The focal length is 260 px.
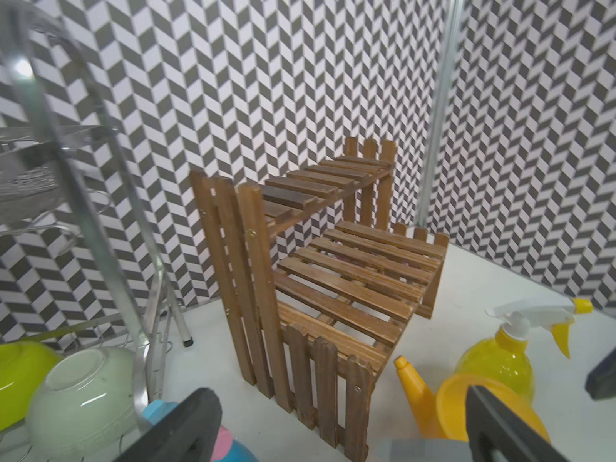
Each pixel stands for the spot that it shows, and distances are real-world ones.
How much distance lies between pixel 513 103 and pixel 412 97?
238mm

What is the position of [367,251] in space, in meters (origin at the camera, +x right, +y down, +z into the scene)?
(0.096, 0.032, 0.403)

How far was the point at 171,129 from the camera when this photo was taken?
0.45 metres

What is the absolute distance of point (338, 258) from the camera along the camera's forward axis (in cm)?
40.6

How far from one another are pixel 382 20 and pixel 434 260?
52.9 cm

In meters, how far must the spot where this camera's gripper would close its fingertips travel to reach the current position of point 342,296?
0.24

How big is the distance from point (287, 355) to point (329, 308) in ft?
0.35

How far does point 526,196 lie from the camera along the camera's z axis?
62.4 centimetres

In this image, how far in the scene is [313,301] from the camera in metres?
0.32

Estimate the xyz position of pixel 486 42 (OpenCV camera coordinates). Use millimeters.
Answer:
(423, -417, 616)

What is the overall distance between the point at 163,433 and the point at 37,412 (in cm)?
33.7

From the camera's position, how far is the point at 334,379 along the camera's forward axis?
0.862 ft

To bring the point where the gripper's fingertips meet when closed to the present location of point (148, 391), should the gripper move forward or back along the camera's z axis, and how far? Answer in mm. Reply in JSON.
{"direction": "forward", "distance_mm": 151}

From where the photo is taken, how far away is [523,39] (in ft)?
1.85

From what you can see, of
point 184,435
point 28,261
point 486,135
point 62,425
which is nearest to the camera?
point 184,435

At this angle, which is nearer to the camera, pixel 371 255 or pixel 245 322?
pixel 245 322

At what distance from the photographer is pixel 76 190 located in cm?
19.4

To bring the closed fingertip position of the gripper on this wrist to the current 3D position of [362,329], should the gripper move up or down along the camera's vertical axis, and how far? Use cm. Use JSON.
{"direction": "down", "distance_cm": 4.7}

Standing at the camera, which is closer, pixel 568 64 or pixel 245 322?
pixel 245 322

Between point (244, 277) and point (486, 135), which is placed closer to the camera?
point (244, 277)

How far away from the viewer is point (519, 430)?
0.201 ft

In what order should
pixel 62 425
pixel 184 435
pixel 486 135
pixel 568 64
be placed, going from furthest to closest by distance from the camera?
pixel 486 135
pixel 568 64
pixel 62 425
pixel 184 435

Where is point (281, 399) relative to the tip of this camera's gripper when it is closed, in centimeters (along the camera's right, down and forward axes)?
(-3.9, 16.5, 25.6)

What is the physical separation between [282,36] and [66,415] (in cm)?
59.3

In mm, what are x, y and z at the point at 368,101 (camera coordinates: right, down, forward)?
(154, -300, 650)

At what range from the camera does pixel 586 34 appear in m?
0.48

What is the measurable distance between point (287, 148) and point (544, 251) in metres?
0.66
